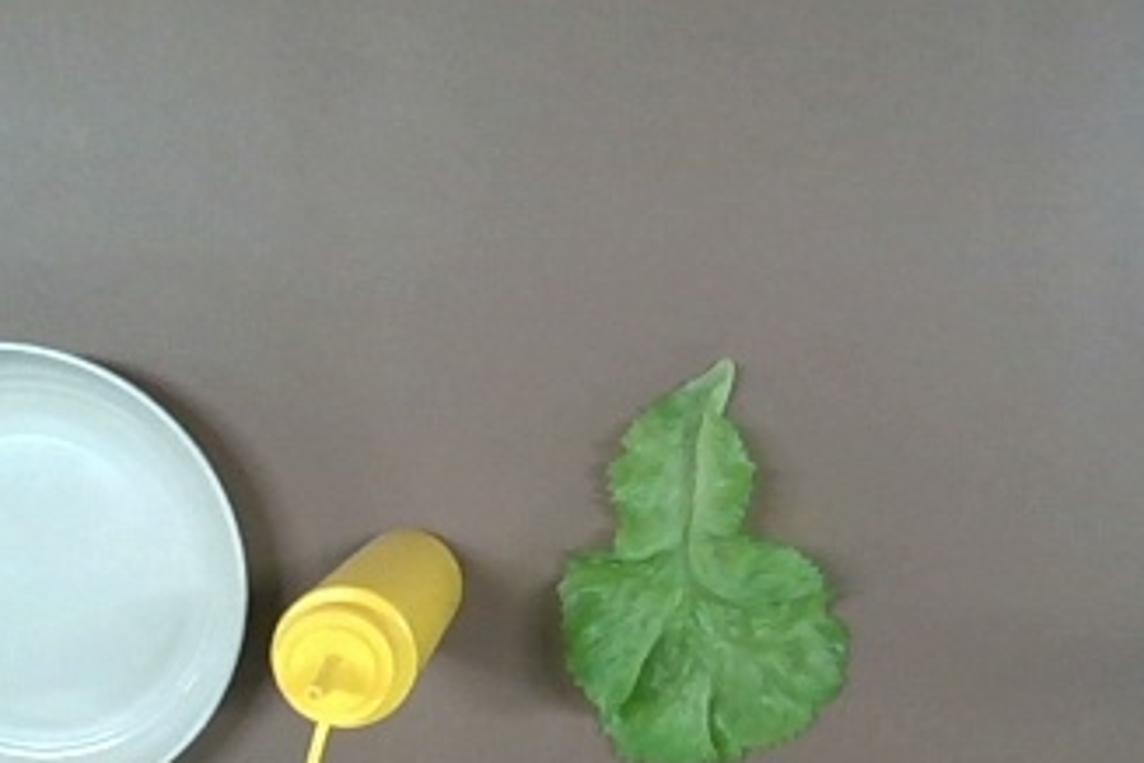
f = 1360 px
Sweeping your eyes across this photo in one direction, from which side, right or left, should you start so that the bottle at pixel x=355, y=649 is seen before the lettuce leaf at pixel x=701, y=589? -> left
Listing the bottle at pixel x=355, y=649 and the lettuce leaf at pixel x=701, y=589 by position from left to right, someone accidentally reversed the order. Which ended up first, the bottle at pixel x=355, y=649 or the lettuce leaf at pixel x=701, y=589? -> the lettuce leaf
